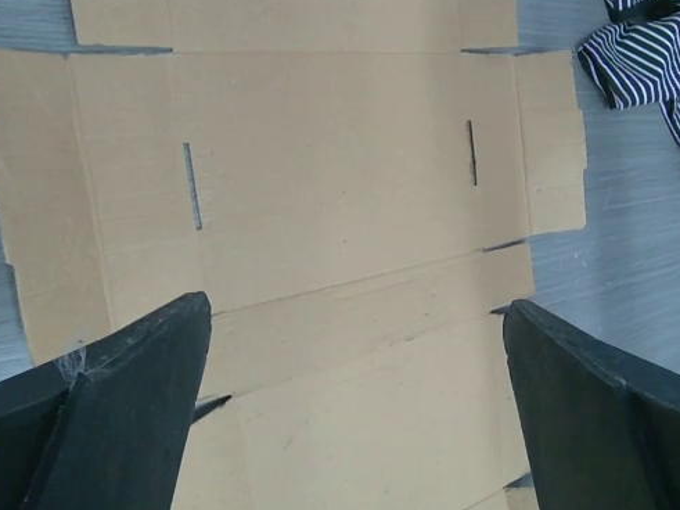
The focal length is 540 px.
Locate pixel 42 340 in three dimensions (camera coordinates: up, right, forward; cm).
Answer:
(-5.2, -18.1, 33.6)

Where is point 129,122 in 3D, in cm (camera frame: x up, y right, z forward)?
(8.6, -13.6, 35.2)

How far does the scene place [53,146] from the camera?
1.089 feet

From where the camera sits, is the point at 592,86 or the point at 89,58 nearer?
the point at 89,58

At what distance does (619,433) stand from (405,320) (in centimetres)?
38.6

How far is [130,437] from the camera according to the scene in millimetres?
101

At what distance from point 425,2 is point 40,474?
1.542 ft

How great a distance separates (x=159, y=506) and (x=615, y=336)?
61.7cm

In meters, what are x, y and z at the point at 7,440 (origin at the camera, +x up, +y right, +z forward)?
(-0.022, -0.040, 0.067)

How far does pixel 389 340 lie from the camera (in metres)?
0.459

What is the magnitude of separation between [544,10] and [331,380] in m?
0.416

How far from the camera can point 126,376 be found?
0.326 feet

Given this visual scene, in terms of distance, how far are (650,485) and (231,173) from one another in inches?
13.65

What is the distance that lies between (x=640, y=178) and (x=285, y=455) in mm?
506

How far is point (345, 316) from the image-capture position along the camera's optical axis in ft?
1.436

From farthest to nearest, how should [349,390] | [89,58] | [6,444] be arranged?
[349,390] → [89,58] → [6,444]

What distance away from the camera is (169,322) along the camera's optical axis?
121 millimetres

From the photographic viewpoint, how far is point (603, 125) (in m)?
0.582

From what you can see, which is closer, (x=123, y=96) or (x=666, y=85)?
(x=123, y=96)

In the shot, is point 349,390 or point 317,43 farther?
point 349,390

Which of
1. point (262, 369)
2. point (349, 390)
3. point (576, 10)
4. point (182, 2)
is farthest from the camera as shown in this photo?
point (576, 10)

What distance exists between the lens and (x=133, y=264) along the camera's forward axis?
0.359 meters

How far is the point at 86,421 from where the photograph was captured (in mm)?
85
